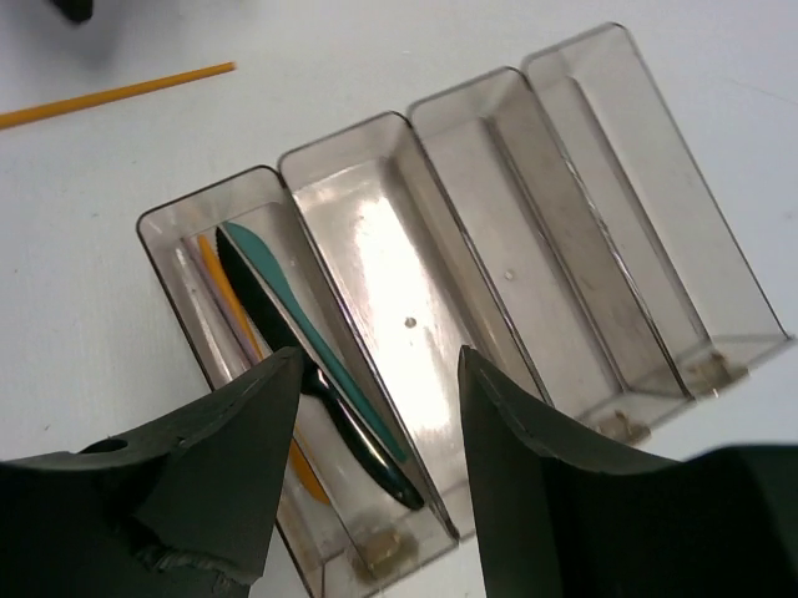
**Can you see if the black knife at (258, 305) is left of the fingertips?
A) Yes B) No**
A)

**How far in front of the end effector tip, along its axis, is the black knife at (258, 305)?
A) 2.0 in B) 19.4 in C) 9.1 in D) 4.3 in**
D)

